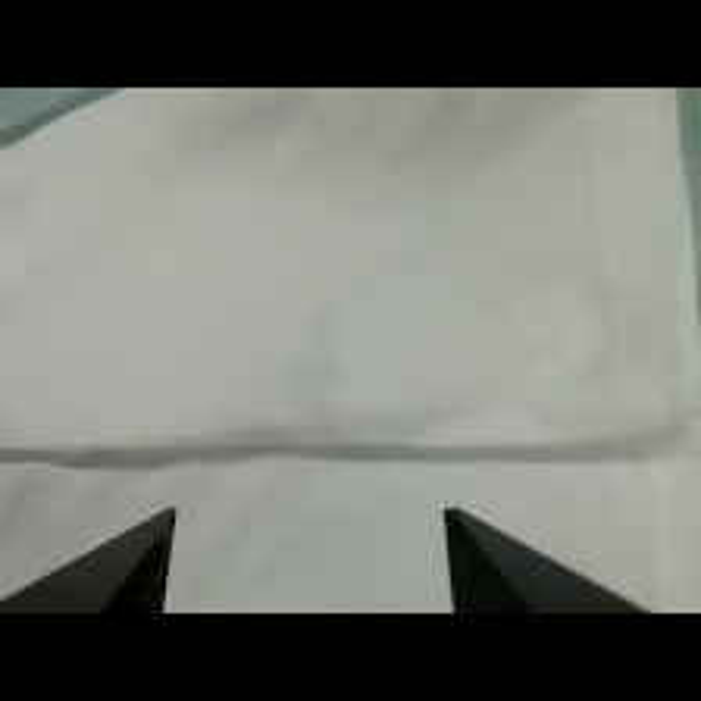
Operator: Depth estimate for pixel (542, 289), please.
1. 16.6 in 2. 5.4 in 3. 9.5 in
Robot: 3
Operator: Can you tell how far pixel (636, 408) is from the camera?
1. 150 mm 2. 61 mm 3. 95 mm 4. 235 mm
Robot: 4
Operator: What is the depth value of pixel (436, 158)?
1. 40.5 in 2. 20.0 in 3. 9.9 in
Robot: 3
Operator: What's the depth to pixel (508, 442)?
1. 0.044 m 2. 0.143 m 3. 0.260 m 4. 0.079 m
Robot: 3
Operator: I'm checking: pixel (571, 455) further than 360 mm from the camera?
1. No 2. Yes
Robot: 1
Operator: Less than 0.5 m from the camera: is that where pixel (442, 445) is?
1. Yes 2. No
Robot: 1
